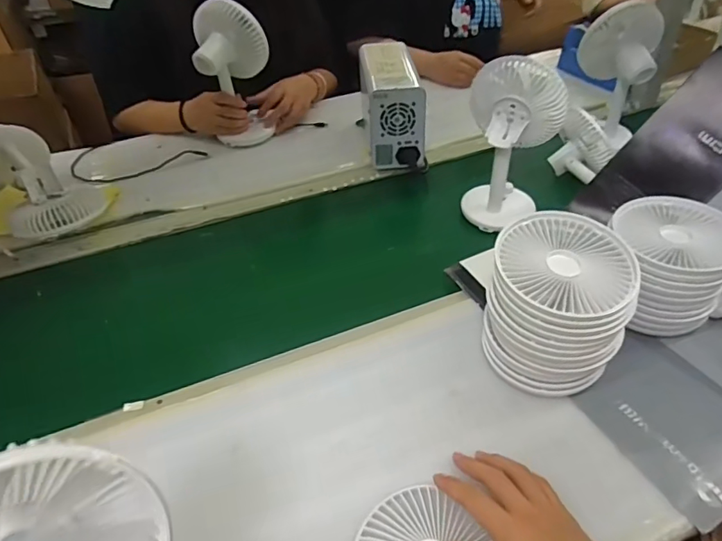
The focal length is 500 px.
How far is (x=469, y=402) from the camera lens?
524 millimetres

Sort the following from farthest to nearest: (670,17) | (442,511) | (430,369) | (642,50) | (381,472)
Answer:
(670,17), (642,50), (430,369), (381,472), (442,511)

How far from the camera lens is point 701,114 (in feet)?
2.08

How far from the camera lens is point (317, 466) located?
477mm

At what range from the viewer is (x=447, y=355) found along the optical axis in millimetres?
572

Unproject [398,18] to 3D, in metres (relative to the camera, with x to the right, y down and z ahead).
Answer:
(0.095, -0.632, 1.263)

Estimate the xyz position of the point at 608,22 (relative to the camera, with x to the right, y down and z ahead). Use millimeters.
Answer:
(403, -404, 800)

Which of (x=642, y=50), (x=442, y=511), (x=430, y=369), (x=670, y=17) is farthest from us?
(x=670, y=17)

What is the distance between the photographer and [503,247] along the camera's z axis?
0.49 m

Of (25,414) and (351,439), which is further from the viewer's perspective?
(25,414)

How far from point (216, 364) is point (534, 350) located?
22.80 inches

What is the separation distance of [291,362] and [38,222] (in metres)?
0.47

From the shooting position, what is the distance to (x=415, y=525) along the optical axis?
0.42 meters

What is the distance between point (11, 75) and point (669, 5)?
1621 millimetres

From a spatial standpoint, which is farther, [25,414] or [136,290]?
[136,290]

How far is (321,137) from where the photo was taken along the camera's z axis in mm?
1010

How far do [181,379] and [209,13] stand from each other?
60.6cm

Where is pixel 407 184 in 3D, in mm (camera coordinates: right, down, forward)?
(84, -154, 896)

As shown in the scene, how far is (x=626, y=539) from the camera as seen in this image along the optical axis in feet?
1.37

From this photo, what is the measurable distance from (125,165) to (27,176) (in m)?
0.19

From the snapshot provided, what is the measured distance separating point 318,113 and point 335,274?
1.084 ft

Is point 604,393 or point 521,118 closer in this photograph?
point 604,393

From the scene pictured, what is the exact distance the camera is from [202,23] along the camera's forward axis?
2.848ft
